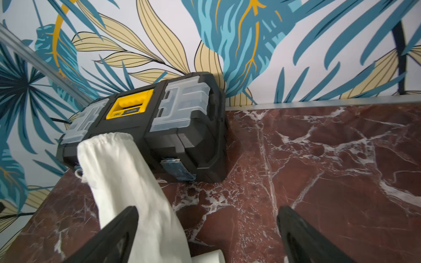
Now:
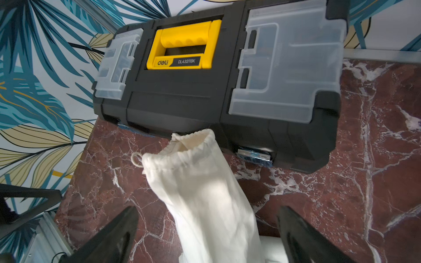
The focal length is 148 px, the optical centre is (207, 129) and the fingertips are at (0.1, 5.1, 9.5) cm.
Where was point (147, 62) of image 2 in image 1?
[107, 115]
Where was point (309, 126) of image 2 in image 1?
[188, 128]
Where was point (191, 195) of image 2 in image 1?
[106, 165]
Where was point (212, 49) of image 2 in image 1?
[147, 102]
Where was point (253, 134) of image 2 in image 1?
[162, 141]
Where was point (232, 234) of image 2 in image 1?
[145, 215]
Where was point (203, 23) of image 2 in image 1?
[144, 91]
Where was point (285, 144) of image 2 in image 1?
[178, 142]
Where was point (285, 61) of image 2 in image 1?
[179, 101]
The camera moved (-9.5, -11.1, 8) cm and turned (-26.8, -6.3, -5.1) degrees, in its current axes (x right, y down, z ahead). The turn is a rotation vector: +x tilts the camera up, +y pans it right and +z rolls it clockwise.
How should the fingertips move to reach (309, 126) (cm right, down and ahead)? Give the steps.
Match in image 1: (188, 128)
Lens distortion: small
Corrected for the turn = (188, 128) rotated by (26.8, 6.3, 5.1) degrees = (207, 52)
Parallax in x = 207 − 309 = -102 px
Pixels from centre = 207 − 207 = 0 px
Depth = (focal length × move right − pixels from centre × move ahead) ÷ parallax = (148 × (-9.5) − 0 × 8) ÷ (-102) = (-1406 − 0) ÷ (-102) = -1406 ÷ (-102) = 13.8 cm
Right of the camera = (x − centre x) × depth ÷ focal length = (309 − 207) × 13.8 ÷ 148 = 9.5 cm
Down from the camera = (y − centre y) × depth ÷ focal length = (126 − 129) × 13.8 ÷ 148 = -0.3 cm
Offset = (right, down, depth) − fingertips = (9.5, -0.3, 13.8) − (0.1, 5.1, 9.5) = (9.4, -5.4, 4.3) cm
Between the fingers? no
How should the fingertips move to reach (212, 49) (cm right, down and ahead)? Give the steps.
Match in image 1: (147, 102)
Lens distortion: small
Corrected for the turn = (147, 102) rotated by (26.8, 6.3, 5.1) degrees = (160, 14)
Parallax in x = 160 − 212 = -52 px
Pixels from centre = 160 − 207 = -47 px
Depth = (focal length × move right − pixels from centre × move ahead) ÷ parallax = (148 × (-9.5) − (-47) × 8) ÷ (-52) = (-1406 − (-376)) ÷ (-52) = -1030 ÷ (-52) = 19.8 cm
Right of the camera ≈ 0.8 cm
Down from the camera ≈ -10.0 cm
Offset = (right, down, depth) − fingertips = (0.8, -10.0, 19.8) − (0.1, 5.1, 9.5) = (0.7, -15.1, 10.3) cm
Between the fingers? no
